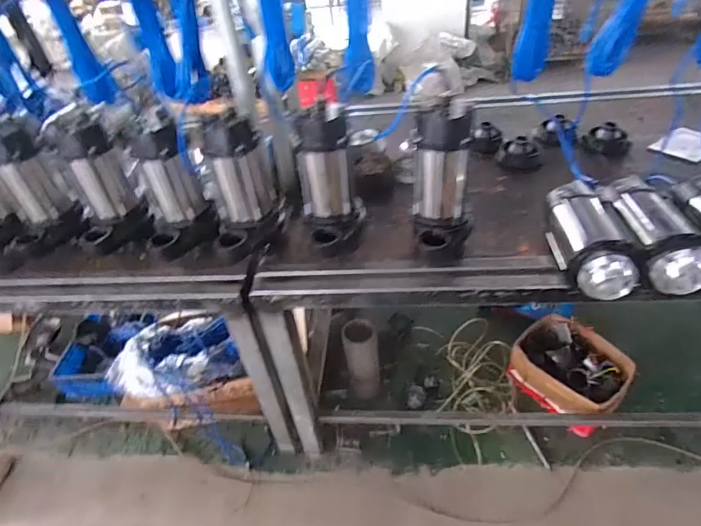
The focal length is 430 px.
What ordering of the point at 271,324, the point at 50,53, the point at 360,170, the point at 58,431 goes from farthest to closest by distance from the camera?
the point at 58,431
the point at 50,53
the point at 360,170
the point at 271,324

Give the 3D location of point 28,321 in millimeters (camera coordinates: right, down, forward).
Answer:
(-1527, 279, 2029)

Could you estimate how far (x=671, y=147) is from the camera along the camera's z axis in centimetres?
131.4

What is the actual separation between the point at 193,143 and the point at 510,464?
1391 mm

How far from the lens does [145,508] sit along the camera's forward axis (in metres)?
1.494

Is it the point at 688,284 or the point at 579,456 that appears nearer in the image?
the point at 688,284

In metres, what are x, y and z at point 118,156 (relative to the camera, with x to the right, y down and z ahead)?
(-0.578, -0.264, 1.064)

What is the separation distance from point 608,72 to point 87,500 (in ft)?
7.177

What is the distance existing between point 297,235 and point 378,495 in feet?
2.996

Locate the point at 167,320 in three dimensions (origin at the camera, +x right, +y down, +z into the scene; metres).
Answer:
(-0.731, 0.230, 1.706)

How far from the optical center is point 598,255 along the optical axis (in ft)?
2.773

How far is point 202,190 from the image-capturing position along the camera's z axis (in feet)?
3.561

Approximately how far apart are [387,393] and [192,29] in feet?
4.353

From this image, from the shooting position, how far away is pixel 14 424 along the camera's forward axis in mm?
1773

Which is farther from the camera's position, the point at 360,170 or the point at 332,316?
the point at 332,316

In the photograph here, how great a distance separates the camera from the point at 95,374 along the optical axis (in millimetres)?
1794

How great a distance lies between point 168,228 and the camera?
102.3 centimetres

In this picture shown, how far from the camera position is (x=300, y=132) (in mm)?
920

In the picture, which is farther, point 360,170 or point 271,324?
point 360,170

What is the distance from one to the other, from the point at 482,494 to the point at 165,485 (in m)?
1.098

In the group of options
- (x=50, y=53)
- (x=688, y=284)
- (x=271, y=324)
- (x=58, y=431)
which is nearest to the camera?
(x=688, y=284)

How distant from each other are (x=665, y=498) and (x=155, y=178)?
1.685m

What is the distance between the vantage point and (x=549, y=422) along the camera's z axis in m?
1.517
